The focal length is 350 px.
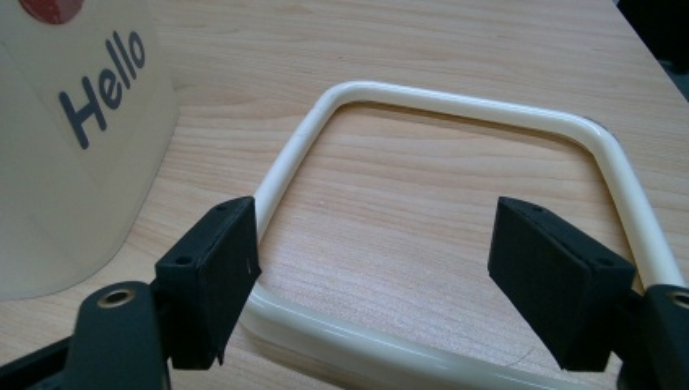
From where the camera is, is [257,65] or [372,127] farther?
[257,65]

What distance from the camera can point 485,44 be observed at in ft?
0.97

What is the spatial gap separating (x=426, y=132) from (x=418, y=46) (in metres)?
0.12

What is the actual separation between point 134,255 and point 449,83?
0.22 meters

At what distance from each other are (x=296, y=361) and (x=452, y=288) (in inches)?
2.52

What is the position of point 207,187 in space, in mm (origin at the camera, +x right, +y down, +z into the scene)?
(-67, -3, 172)

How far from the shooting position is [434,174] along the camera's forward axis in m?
0.18

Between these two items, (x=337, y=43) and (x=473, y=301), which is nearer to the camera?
(x=473, y=301)

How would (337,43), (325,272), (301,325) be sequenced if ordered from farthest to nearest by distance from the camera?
1. (337,43)
2. (325,272)
3. (301,325)

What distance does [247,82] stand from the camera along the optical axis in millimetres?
244

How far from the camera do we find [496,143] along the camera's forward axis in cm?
20.0

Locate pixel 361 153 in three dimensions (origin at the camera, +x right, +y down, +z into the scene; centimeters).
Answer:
(1.0, -2.2, 19.2)

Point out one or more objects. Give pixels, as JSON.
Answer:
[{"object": "ring", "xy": [455, 106]}]

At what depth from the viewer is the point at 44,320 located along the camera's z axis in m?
0.12

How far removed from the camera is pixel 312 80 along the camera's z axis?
0.25m

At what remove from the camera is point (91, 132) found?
129mm

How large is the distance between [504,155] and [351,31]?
18.6 cm

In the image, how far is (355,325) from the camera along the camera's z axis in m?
0.11
